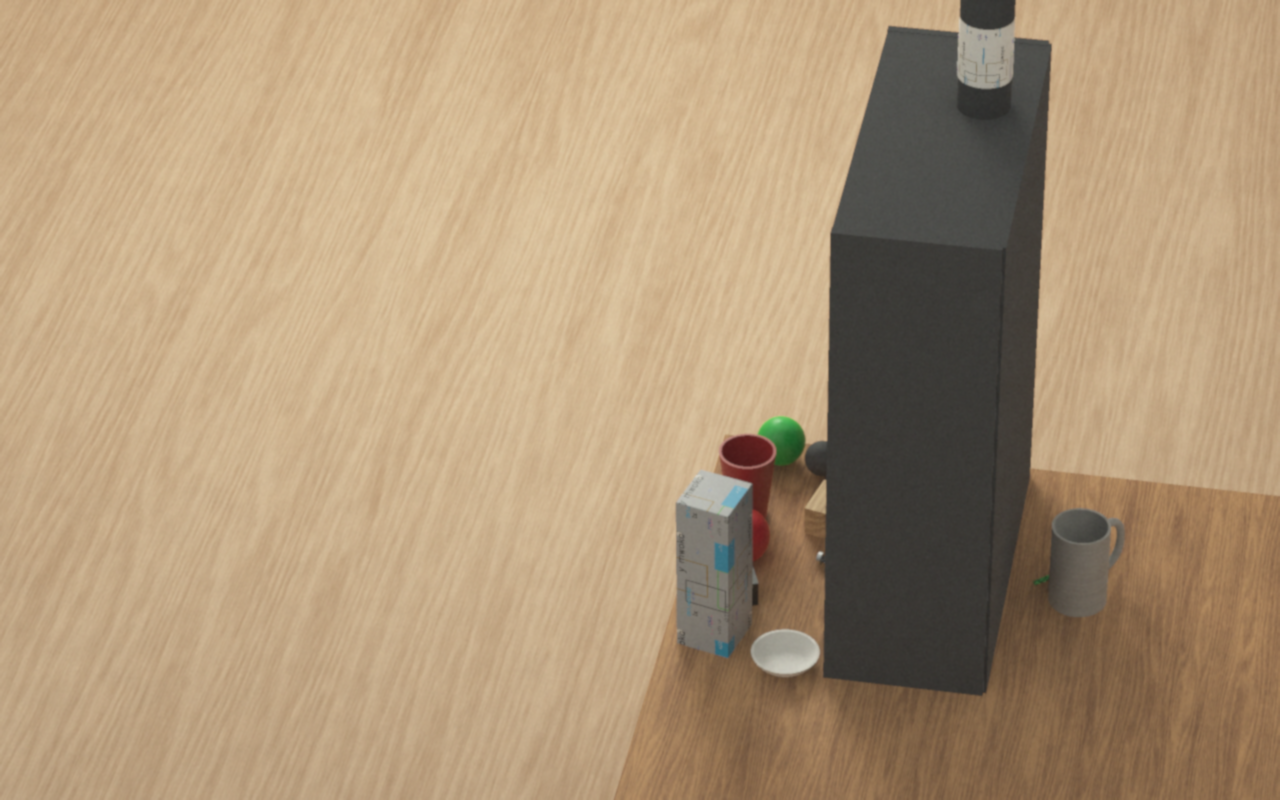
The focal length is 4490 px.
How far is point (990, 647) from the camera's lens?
16.538 feet

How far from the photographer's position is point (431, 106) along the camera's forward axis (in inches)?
282.50

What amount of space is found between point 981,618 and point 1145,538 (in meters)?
0.370

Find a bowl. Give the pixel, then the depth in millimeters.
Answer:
(785, 652), 5106 millimeters

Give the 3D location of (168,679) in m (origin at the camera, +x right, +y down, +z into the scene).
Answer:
(-0.636, 0.377, 6.051)

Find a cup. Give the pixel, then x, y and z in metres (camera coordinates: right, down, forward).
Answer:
(750, 465), at (0.131, 0.077, 5.307)

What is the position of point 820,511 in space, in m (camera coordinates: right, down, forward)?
(0.212, 0.131, 5.259)

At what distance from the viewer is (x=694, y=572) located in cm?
505.1

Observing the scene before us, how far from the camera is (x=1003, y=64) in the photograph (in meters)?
4.843

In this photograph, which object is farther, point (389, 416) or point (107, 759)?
point (389, 416)

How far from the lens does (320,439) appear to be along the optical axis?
647.5 centimetres

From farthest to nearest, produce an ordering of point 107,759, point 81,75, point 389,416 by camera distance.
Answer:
point 81,75
point 389,416
point 107,759

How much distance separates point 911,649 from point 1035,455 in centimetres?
143.6

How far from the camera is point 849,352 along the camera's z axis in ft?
15.738

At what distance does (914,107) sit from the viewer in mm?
4901

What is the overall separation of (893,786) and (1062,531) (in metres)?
0.412

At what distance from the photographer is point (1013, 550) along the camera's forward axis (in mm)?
5227

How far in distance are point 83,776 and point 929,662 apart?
1379 millimetres

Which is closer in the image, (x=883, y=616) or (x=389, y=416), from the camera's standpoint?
(x=883, y=616)
